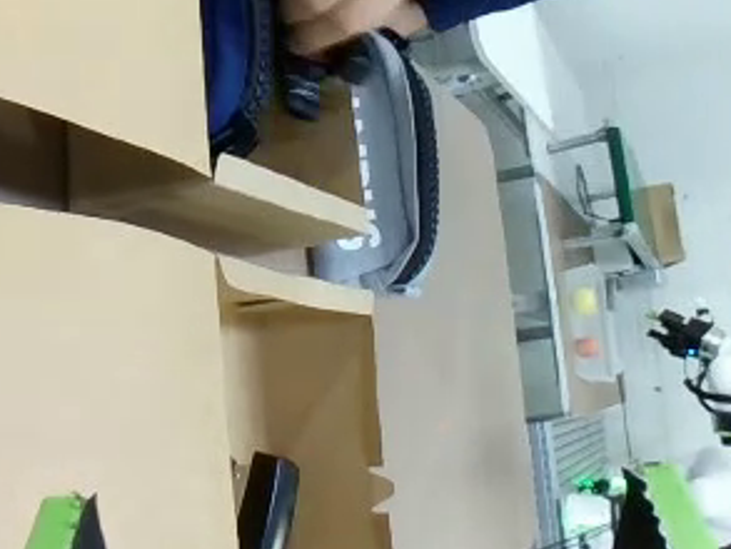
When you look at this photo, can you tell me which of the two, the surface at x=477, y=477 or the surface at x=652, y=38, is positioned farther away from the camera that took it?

The surface at x=652, y=38

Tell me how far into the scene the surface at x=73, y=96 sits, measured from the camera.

~0.31 m

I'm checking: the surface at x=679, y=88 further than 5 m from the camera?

No

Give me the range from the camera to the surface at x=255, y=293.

~0.43 m

